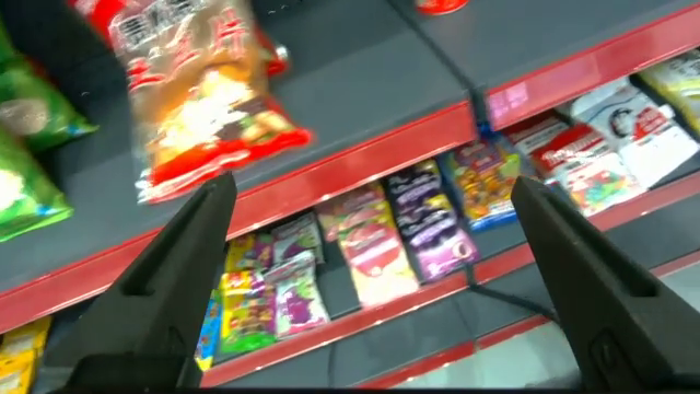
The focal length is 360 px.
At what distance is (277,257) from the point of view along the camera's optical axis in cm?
77.4

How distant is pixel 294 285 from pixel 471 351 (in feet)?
1.814

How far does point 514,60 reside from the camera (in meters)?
0.347

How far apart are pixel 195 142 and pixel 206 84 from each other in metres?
0.055

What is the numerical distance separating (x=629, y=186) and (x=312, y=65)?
2.054ft

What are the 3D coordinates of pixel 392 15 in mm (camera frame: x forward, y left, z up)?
(457, -55, 240)

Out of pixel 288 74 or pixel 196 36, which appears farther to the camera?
pixel 288 74

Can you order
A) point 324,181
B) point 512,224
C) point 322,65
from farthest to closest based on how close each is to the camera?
1. point 512,224
2. point 322,65
3. point 324,181

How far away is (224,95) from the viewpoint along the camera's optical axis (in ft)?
1.110

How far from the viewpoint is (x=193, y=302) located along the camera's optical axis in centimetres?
9.3

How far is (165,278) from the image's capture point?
8.3cm

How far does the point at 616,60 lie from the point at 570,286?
0.344 meters

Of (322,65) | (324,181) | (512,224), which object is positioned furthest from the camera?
(512,224)

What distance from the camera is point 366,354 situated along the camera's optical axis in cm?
99.1

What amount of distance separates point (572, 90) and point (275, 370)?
97.5 centimetres

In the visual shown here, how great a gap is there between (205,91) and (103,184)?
7.39 inches

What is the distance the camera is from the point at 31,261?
0.376m

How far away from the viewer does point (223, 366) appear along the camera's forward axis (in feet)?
2.301

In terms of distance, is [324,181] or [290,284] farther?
[290,284]

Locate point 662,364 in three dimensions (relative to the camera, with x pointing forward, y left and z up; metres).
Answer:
(0.067, -0.058, -0.029)

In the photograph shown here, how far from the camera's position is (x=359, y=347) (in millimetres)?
1003

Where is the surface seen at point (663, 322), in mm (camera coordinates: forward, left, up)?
(73, -63, -23)

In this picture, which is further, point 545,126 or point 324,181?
point 545,126
